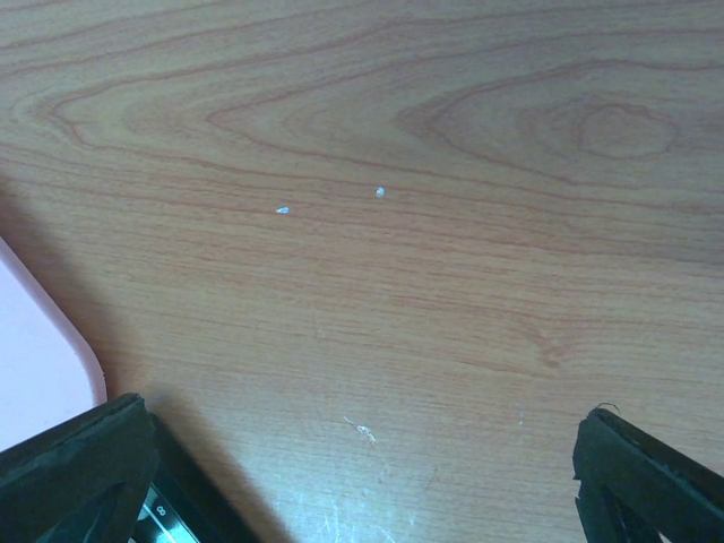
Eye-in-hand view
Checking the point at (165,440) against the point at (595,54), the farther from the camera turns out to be the point at (165,440).
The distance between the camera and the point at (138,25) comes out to 6 inches.
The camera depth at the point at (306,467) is 6 inches.
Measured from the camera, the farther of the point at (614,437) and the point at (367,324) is the point at (367,324).
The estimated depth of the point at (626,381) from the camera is 6 inches.
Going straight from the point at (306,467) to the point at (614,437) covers 5 inches.
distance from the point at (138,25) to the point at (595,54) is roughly 6 inches
